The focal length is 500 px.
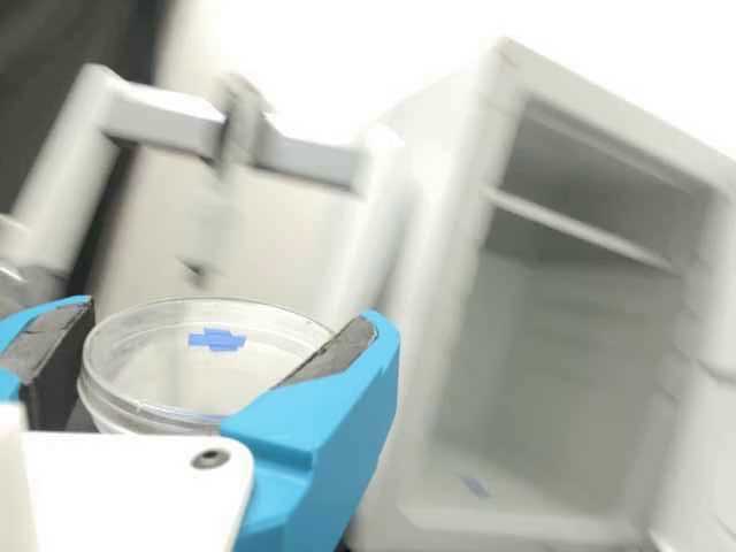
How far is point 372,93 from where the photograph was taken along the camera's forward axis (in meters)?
1.235

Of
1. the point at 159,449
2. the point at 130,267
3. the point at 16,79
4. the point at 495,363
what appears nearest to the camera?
the point at 159,449

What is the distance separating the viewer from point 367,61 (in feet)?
4.075

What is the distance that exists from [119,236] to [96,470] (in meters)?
1.325

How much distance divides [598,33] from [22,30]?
3.633 feet

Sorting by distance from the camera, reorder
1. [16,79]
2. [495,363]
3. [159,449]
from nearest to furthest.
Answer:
[159,449] < [495,363] < [16,79]

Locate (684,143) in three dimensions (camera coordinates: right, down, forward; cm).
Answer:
(26.3, -11.2, 42.8)

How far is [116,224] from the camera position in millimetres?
1244

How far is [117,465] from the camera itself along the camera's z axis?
6.4 centimetres

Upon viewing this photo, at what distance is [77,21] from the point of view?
1.045m

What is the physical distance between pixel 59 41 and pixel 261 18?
46.7 cm

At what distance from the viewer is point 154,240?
1.236m

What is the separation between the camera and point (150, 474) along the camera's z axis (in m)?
0.062

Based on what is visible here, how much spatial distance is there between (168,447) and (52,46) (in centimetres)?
123.2

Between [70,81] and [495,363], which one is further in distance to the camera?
[70,81]

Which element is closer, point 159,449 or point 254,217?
point 159,449

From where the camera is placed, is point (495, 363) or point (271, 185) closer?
point (495, 363)

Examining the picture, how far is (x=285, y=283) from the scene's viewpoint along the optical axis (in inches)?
47.65

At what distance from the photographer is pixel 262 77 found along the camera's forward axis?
126.8 centimetres

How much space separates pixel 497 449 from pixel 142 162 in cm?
105.9

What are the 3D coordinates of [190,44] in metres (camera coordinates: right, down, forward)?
(-0.455, -0.579, 1.265)

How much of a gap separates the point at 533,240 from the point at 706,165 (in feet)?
0.809

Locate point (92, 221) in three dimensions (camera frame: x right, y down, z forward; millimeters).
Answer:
(-677, -132, 1224)
